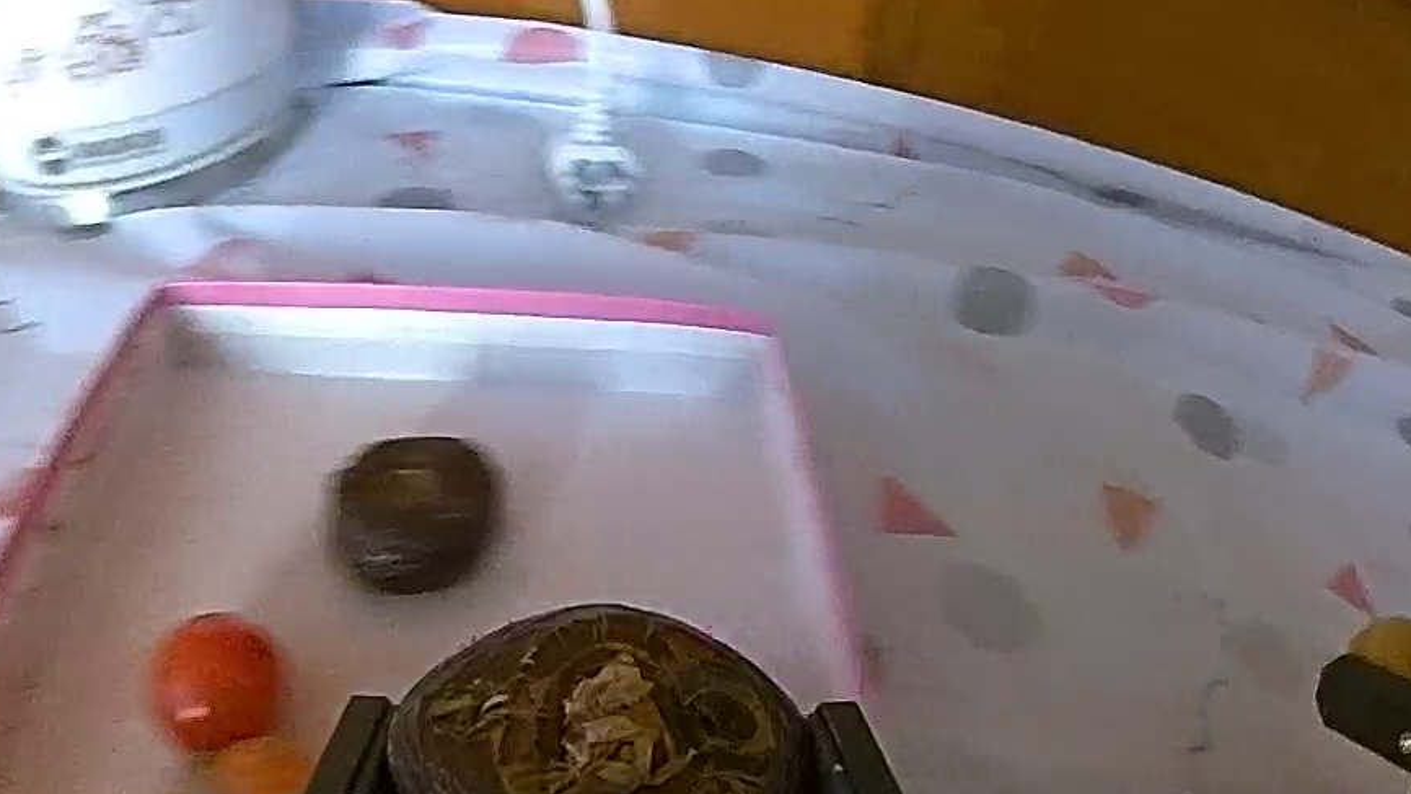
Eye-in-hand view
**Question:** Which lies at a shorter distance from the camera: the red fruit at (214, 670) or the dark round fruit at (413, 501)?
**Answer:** the red fruit

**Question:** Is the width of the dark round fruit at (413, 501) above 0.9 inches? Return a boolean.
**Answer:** true

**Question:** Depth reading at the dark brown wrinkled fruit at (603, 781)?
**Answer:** roughly 3.8 inches

